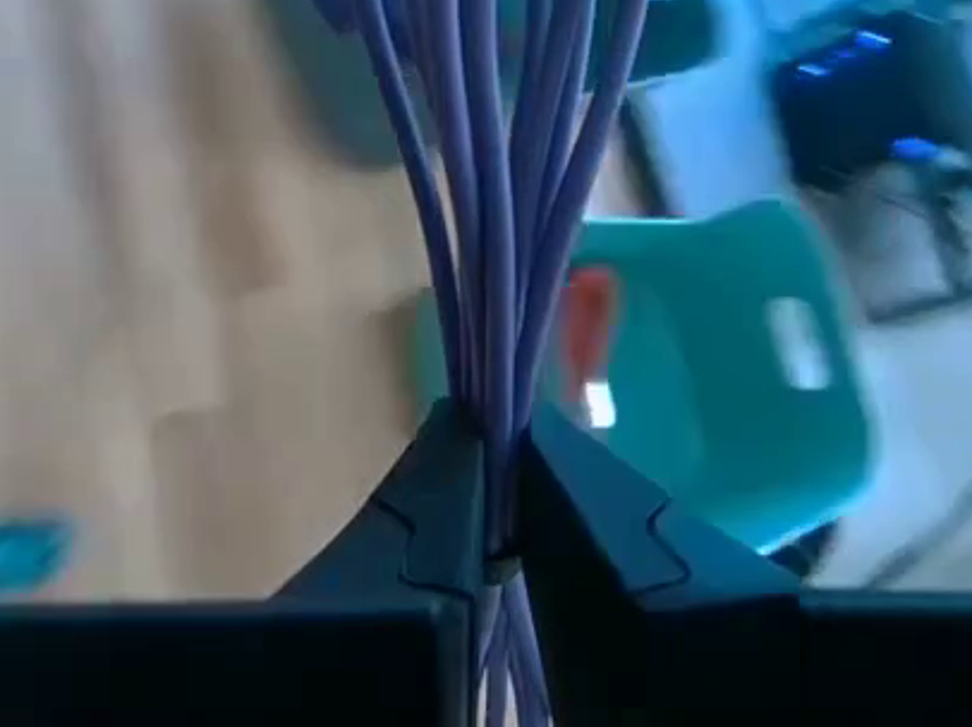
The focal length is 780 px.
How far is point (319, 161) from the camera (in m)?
0.417
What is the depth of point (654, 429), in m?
0.532
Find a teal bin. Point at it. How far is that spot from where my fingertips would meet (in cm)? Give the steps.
Where the fingertips would meet: pixel (507, 429), depth ~ 10.9 cm
Teal bin: pixel (738, 426), depth ~ 52.4 cm
Ahead = object depth - fingertip depth = 52.4 - 10.9 = 41.5 cm
Right of the fingertips ~ 19.7 cm
Down from the fingertips ~ 7.0 cm
Distance = sqrt(ahead**2 + right**2 + down**2) = sqrt(41.5**2 + 19.7**2 + 7.0**2) = 46.5 cm
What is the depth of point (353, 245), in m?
0.417
